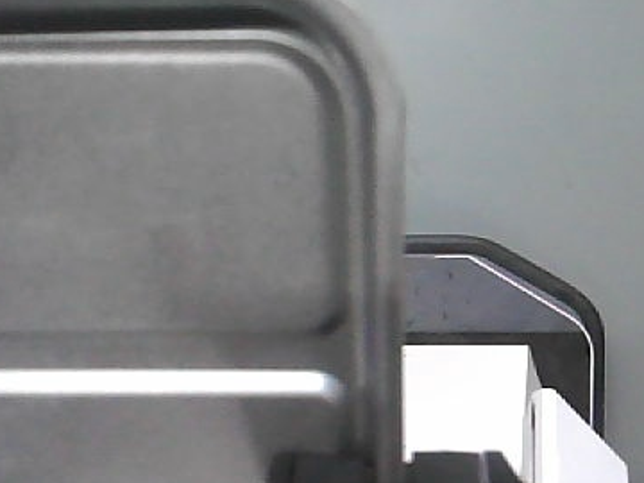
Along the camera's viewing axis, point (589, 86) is 912 mm out.
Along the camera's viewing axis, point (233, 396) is 132 mm out.
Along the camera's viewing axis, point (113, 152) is 123 mm out.
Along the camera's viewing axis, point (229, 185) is 122 mm out.
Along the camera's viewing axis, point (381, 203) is 119 mm out.
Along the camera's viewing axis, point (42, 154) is 125 mm out.
